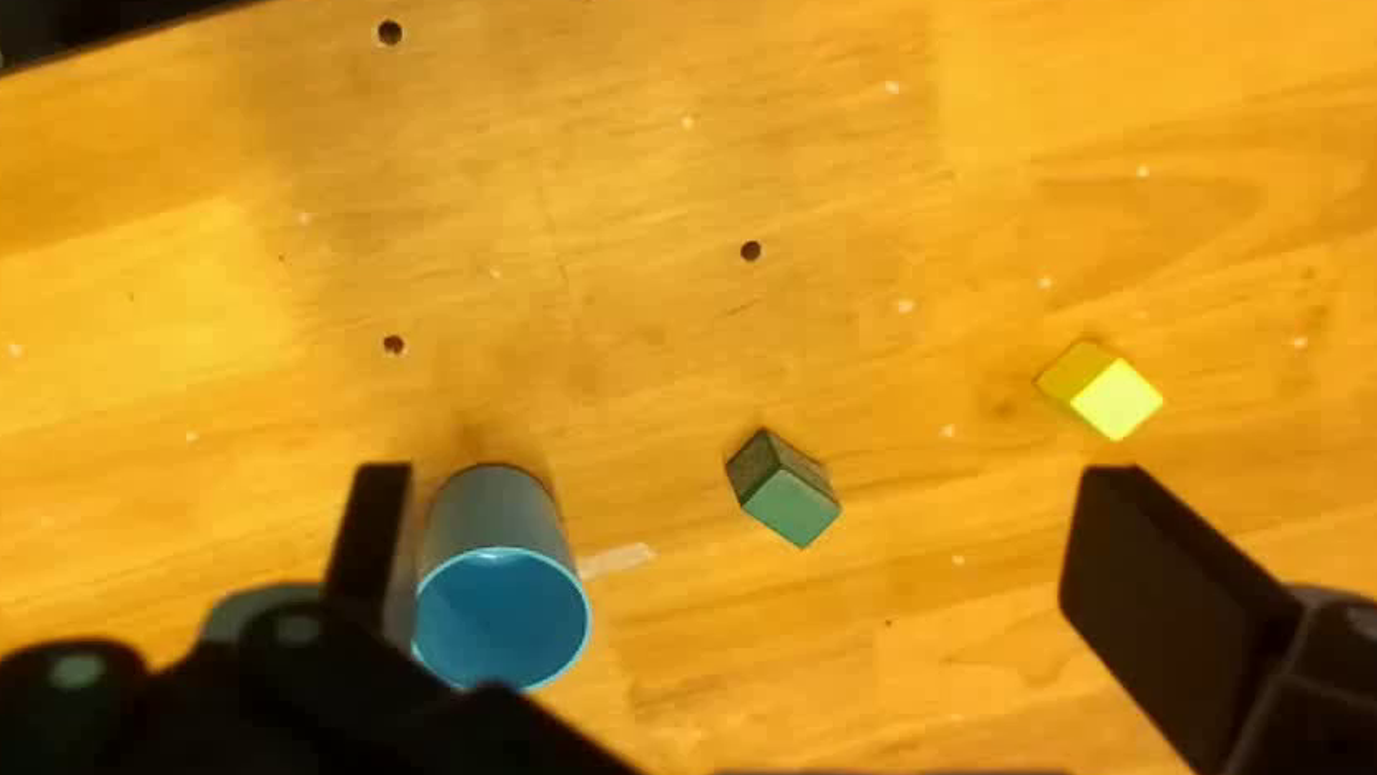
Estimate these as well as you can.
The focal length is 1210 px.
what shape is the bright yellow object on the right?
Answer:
It's shaped like a cube.
Between the wooden table at (630, 310) and the yellow block at (1099, 388), what's the distance? [centimeters] Round it.
Answer:
~21 cm.
What's the actual width across the dark green cube at (785, 490)? [centimeters] Round it.
Answer:
~4 cm.
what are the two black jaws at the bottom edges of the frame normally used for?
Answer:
They're used for gripping and picking up objects.
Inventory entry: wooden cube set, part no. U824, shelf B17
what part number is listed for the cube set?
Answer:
Part no. U824
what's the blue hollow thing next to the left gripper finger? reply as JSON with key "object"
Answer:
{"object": "cup"}
